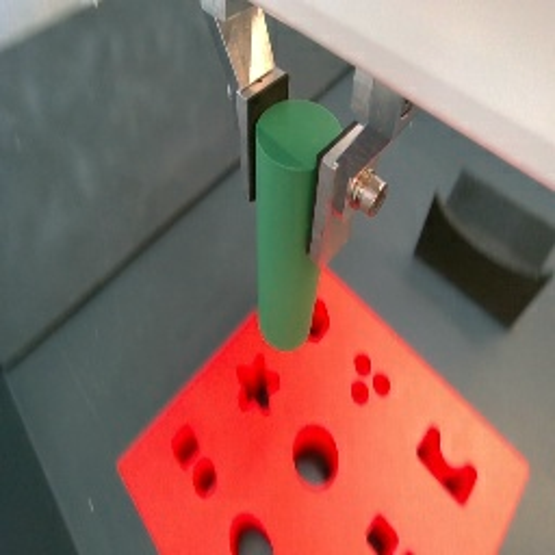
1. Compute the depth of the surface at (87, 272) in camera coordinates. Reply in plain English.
The range from the camera to the surface at (87, 272) is 39.0 cm.
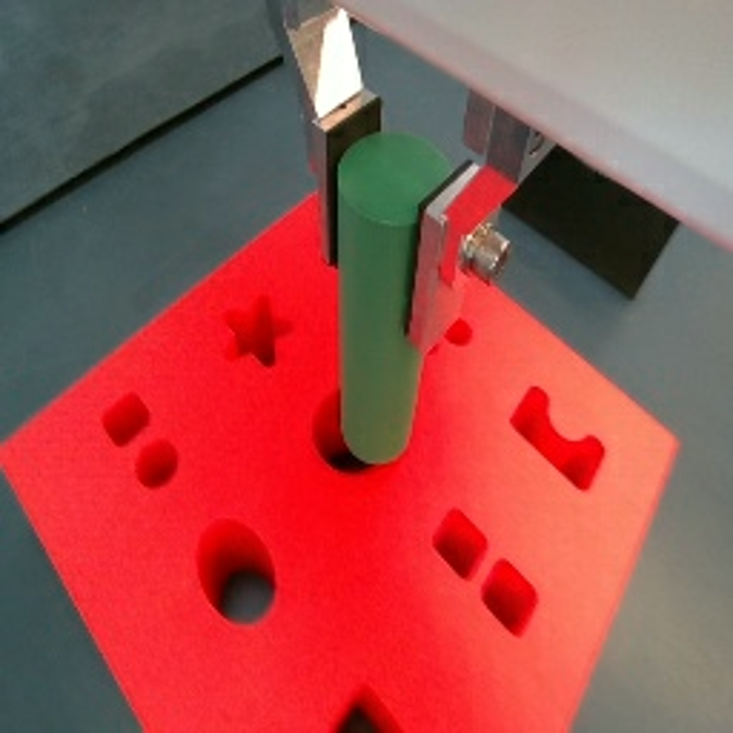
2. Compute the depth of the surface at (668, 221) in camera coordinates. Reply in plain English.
The range from the camera to the surface at (668, 221) is 29.2 cm.
